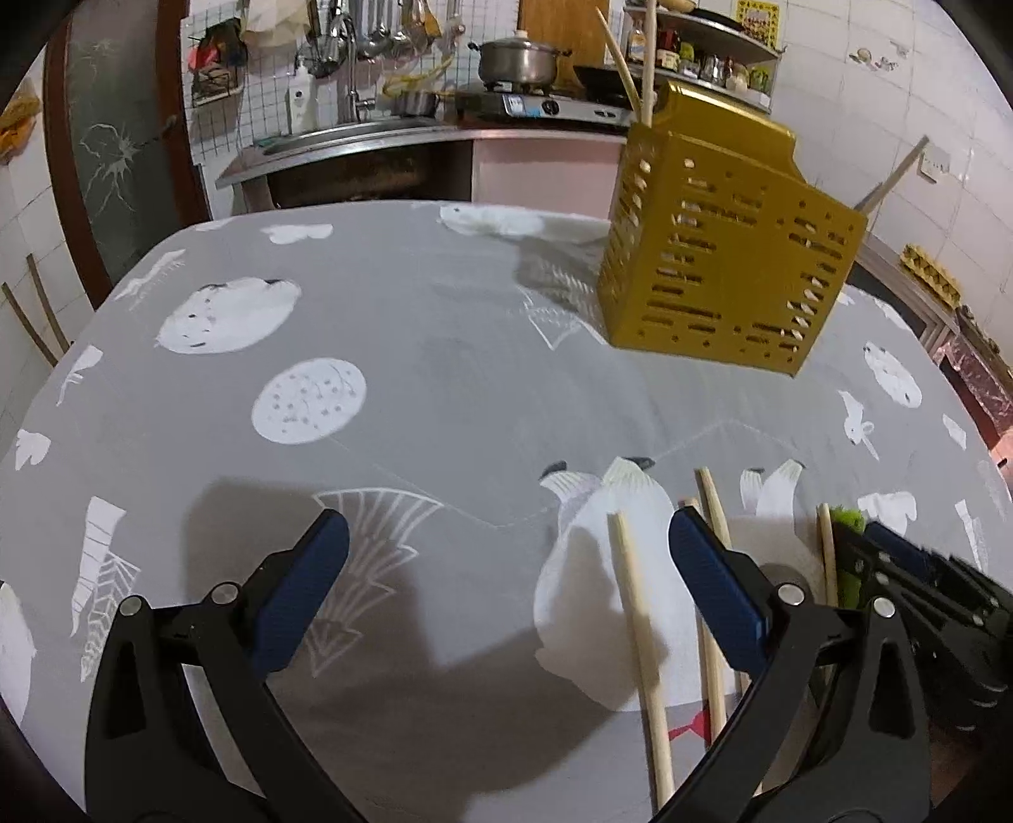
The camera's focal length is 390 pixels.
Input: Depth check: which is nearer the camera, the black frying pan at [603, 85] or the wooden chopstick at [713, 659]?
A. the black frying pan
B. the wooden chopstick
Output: B. the wooden chopstick
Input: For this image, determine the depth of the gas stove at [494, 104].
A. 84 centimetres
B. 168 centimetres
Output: A. 84 centimetres
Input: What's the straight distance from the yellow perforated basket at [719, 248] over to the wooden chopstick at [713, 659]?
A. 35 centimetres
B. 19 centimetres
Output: B. 19 centimetres
